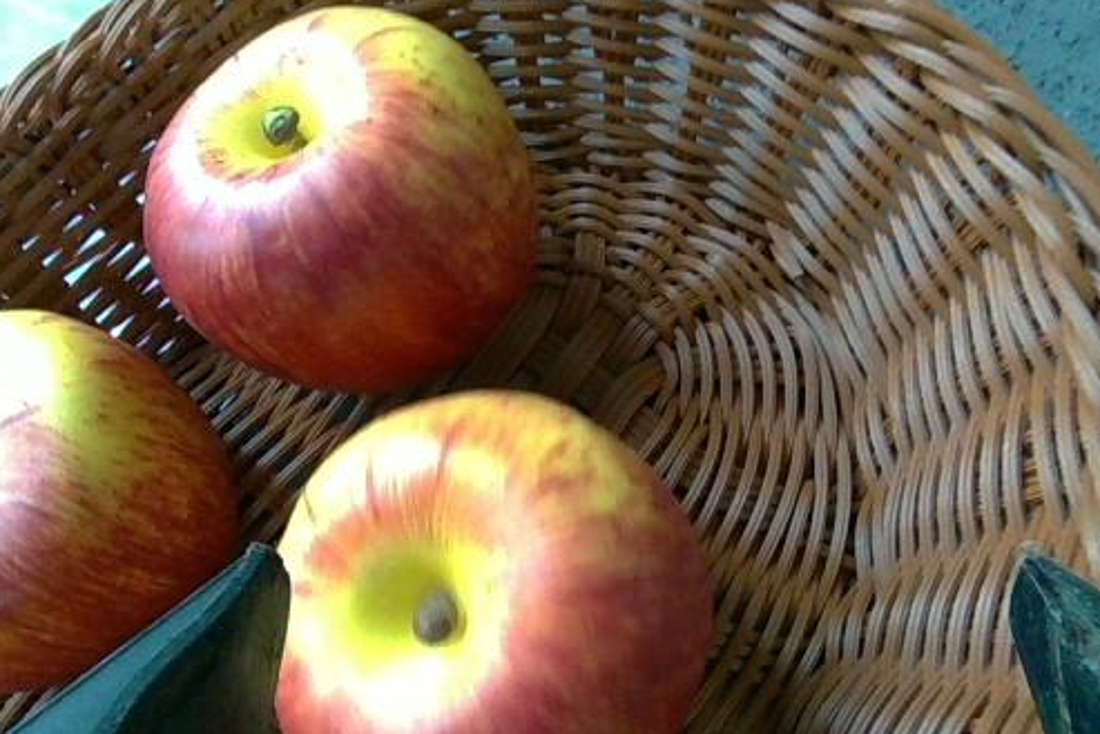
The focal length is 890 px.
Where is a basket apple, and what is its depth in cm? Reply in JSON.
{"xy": [342, 217], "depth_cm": 14.9}
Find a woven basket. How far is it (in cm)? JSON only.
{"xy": [842, 279], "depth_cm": 20.7}
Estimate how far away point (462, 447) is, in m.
0.13
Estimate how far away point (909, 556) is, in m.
0.18
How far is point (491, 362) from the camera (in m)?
0.21
